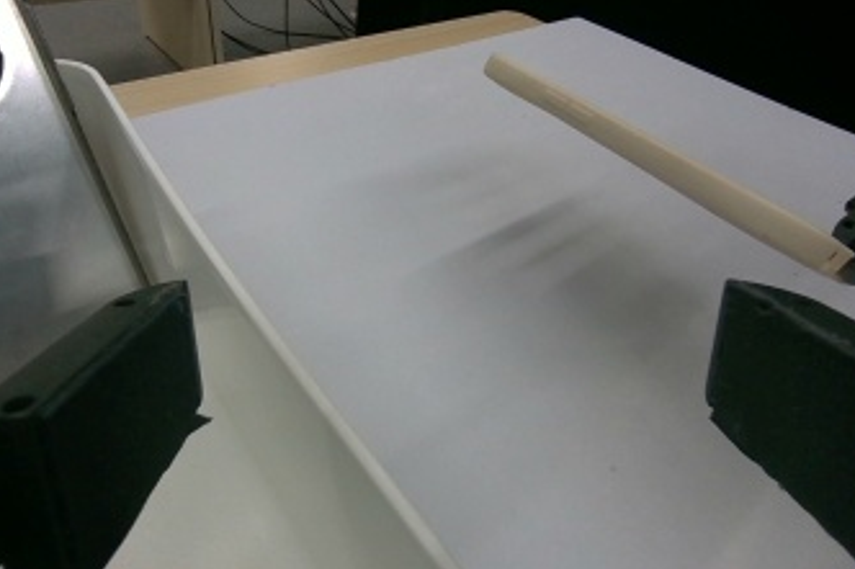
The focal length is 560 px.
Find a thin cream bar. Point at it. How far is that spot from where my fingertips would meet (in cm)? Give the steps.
Where the fingertips would meet: at (456, 300), depth ≈ 11.4 cm
Thin cream bar: at (650, 158), depth ≈ 21.4 cm
Forward = object depth − fingertip depth = 21.4 − 11.4 = 10.0 cm
Right of the fingertips ≈ 8.3 cm
Down from the fingertips ≈ -4.8 cm
Distance = √(forward² + right² + down²) = √(10.0² + 8.3² + (-4.8)²) = 13.9 cm
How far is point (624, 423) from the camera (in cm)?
24.3
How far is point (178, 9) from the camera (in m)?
1.676
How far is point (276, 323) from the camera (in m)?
0.261
